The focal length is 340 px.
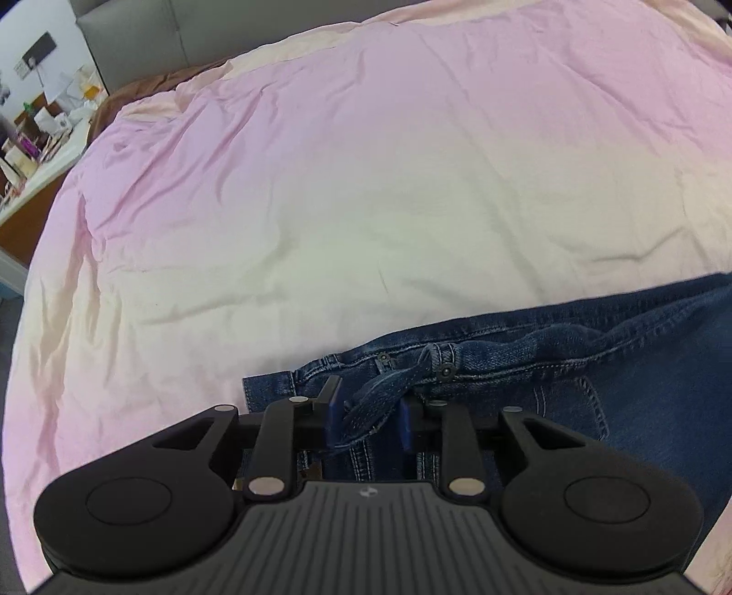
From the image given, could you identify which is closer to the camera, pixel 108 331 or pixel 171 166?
pixel 108 331

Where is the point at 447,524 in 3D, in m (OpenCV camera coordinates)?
(0.015, 0.041, 0.053)

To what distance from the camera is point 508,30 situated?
14.23 inches

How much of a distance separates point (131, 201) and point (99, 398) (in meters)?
0.26

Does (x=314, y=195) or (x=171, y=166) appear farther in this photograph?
(x=171, y=166)

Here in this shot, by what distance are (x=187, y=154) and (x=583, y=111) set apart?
51.2 centimetres

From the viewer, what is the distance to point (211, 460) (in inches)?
2.75

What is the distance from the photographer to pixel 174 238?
320 millimetres

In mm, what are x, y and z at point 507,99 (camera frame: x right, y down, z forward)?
(165, -248, 328)

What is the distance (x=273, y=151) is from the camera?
0.34 meters

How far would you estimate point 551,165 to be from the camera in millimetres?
294

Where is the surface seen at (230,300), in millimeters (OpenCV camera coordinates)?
(-121, -6, 282)

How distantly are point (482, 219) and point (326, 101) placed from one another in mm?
242

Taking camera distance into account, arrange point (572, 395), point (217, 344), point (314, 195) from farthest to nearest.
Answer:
point (314, 195), point (217, 344), point (572, 395)

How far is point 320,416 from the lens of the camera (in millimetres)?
100

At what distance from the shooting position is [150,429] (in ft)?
0.81

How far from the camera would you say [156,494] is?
2.09 inches

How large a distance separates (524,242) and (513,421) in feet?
0.74

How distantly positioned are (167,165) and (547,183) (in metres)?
0.45

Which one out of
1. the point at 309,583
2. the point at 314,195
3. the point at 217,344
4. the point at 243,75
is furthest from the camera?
the point at 243,75

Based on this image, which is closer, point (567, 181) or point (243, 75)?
point (567, 181)

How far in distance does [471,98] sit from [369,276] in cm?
25.7

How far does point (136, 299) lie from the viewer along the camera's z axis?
0.30 meters
